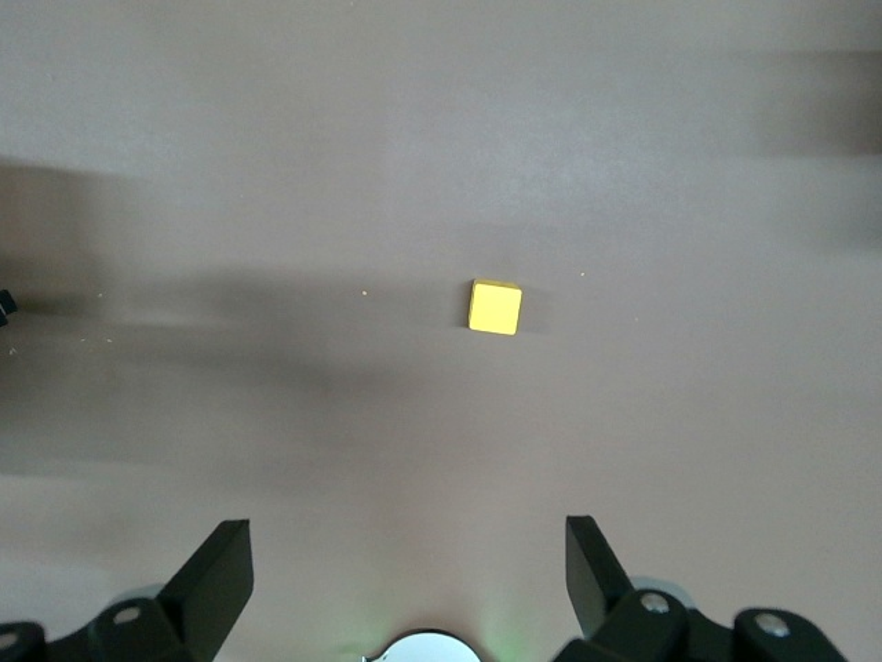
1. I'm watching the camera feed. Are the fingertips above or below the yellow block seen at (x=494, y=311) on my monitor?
Below.
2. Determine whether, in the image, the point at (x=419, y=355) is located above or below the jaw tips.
Above.
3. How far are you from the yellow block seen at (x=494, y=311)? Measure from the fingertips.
Roughly 418mm.
